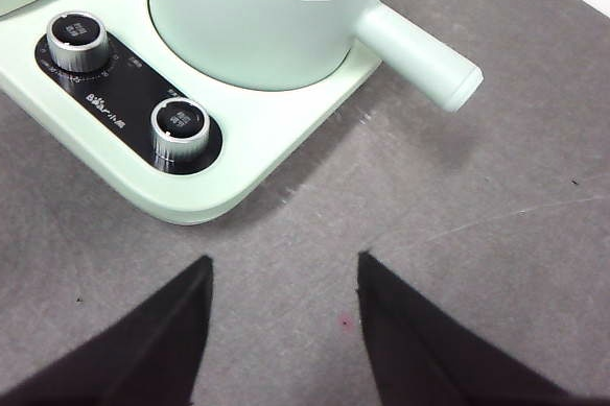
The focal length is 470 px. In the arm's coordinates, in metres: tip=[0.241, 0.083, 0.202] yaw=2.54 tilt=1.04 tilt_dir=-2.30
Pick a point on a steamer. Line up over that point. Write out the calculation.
Steamer: at (264, 22)
Where the gripper would land: (214, 403)
Offset right in the picture ≈ -0.002 m
Offset up in the picture ≈ 0.173 m
Picture right, in the arm's axes = (cos(yaw), sin(yaw)) = (cos(2.54), sin(2.54)) = (-0.824, 0.566)
Picture up, in the arm's axes = (-sin(yaw), cos(yaw)) = (-0.566, -0.824)
Move = offset right × picture right + offset up × picture up = -0.002 × (-0.824, 0.566) + 0.173 × (-0.566, -0.824) = (-0.096, -0.144) m
Goal = tip + move = (0.241, 0.083) + (-0.096, -0.144) = (0.145, -0.061) m
Length of the move = √((-0.096)² + (-0.144)²) = 0.173 m
Lined up already (within 0.02 m)? 0.173 ≥ 0.02, so no
